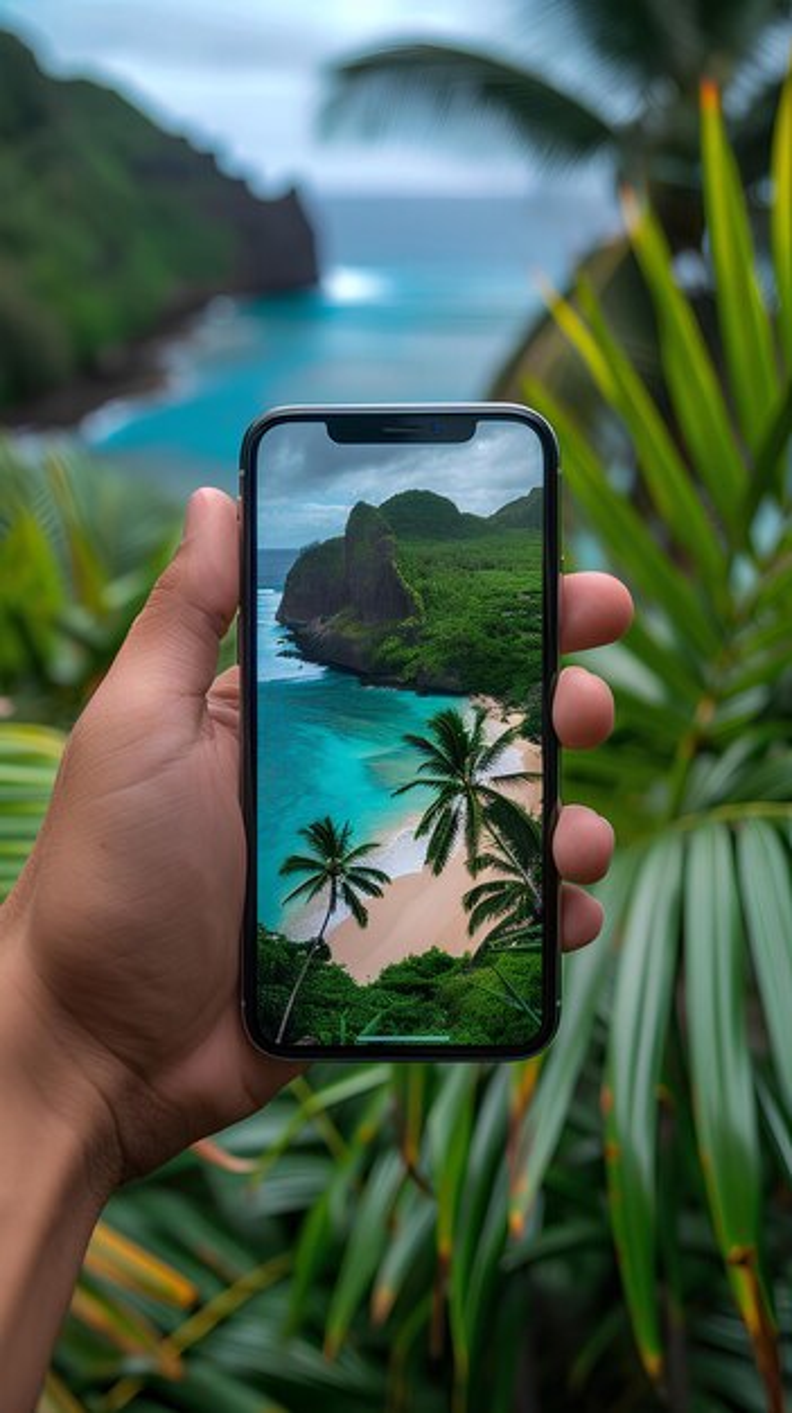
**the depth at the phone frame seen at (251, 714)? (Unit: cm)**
Roughly 55.5cm.

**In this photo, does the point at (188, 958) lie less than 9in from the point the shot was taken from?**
No.

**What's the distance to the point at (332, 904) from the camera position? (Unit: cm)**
Its depth is about 55.5cm.

